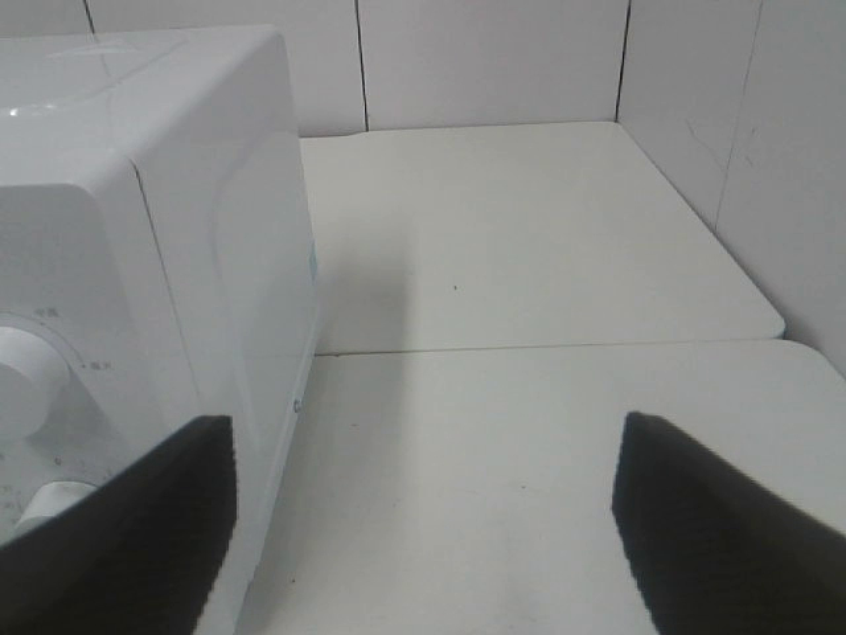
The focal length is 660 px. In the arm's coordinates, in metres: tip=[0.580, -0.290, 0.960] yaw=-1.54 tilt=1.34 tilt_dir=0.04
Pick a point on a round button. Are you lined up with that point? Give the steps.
Round button: at (33, 369)
Spot straight below the gripper: below the image
Error right in the image ≈ -0.130 m
Error up in the image ≈ 0.090 m
Image right, in the arm's axes = (cos(yaw), sin(yaw)) = (cos(-1.54), sin(-1.54)) = (0.031, -1.000)
Image up, in the arm's axes = (-sin(yaw), cos(yaw)) = (1.000, 0.031)
Move = error right * image right + error up * image up = -0.130 * (0.031, -1.000) + 0.090 * (1.000, 0.031) = (0.086, 0.133) m
Target = tip + move = (0.580, -0.290) + (0.086, 0.133) = (0.666, -0.157) m
Length of the move = sqrt(0.086^2 + 0.133^2) = 0.158 m
Lined up (within 0.02 m)? 0.158 >= 0.02, so no
